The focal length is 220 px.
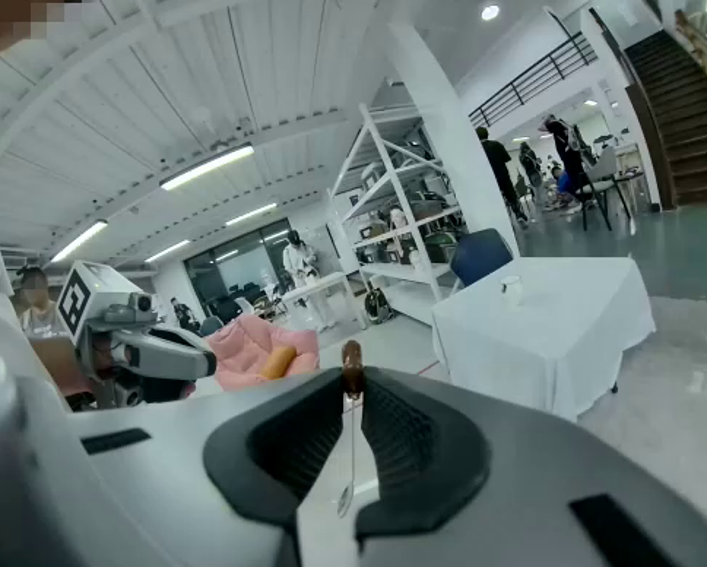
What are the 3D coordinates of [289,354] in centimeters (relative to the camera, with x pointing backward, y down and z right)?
(-151.2, 50.6, -44.9)

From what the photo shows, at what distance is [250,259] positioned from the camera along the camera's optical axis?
4992 mm

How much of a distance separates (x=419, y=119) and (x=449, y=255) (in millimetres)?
1220

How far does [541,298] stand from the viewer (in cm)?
63.6

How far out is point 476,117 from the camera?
18.087 feet

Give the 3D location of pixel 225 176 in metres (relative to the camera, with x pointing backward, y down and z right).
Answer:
(-3.046, -1.708, -2.090)

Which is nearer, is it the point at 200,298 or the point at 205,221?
the point at 205,221

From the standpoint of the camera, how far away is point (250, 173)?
10.885 feet

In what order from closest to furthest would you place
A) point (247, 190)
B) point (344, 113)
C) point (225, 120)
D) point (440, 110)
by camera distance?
point (440, 110), point (225, 120), point (344, 113), point (247, 190)

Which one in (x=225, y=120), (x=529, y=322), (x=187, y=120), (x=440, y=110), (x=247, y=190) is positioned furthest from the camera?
(x=247, y=190)

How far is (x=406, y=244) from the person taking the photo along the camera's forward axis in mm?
2193

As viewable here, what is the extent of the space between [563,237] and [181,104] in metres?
4.259

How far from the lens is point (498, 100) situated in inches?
178.37

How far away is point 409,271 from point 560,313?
1558mm

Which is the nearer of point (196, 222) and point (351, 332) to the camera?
point (351, 332)

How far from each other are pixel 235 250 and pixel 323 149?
3109 mm

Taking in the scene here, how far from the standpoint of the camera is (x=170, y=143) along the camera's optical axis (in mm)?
1736

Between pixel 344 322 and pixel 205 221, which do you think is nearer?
pixel 344 322

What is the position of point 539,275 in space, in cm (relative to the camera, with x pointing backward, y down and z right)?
(-77.4, -2.1, 79.6)

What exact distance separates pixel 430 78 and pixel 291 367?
92.78 inches

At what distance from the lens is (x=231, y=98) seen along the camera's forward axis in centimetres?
157.6

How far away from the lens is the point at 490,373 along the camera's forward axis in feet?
2.222

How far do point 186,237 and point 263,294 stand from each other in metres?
2.253
